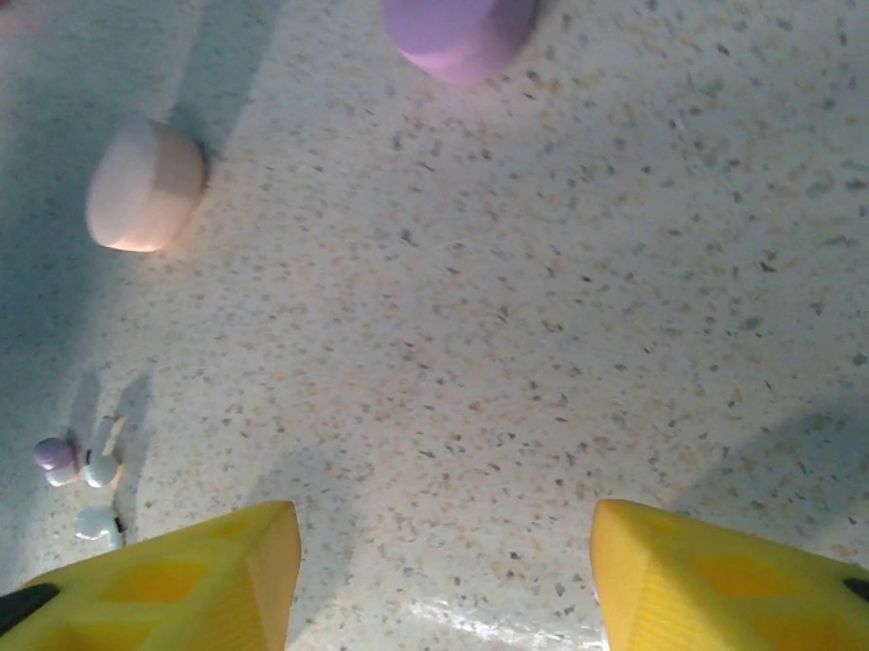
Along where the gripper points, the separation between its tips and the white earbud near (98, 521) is 11.4 cm.
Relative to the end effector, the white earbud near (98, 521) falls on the left.
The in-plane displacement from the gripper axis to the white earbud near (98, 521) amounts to 16.2 cm to the left and 11.8 cm down.
